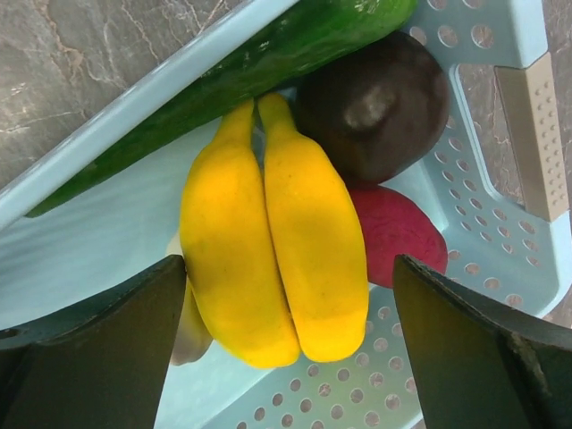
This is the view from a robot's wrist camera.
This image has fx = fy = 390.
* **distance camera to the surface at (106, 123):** 4 in.
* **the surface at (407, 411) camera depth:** 8 in.
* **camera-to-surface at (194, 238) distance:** 6 in.
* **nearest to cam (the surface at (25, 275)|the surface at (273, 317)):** The surface at (273, 317).
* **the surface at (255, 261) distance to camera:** 5 in.
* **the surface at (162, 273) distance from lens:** 5 in.
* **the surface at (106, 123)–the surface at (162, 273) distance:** 2 in.
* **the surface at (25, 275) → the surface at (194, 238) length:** 4 in.
